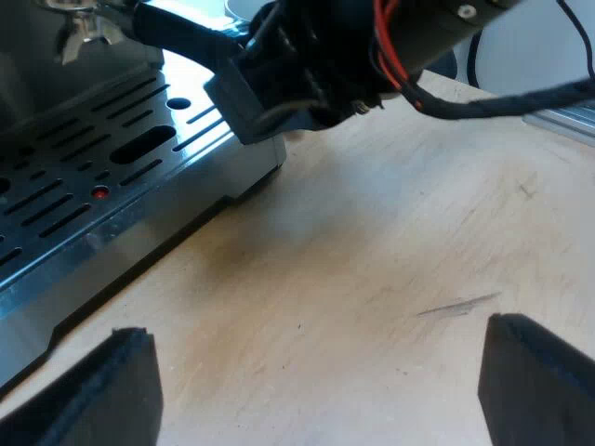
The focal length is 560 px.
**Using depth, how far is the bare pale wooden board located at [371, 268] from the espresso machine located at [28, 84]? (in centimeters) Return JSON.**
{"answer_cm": 27.1}

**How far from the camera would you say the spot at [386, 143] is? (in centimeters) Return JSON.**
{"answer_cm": 53.2}

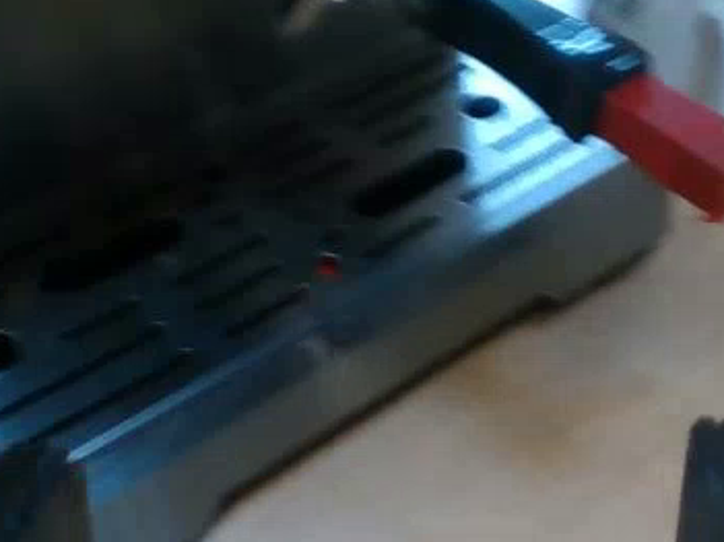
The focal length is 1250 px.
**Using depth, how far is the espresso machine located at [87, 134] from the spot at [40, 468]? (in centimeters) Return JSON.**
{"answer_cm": 36.3}

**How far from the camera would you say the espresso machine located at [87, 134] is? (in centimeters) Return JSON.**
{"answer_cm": 45.7}

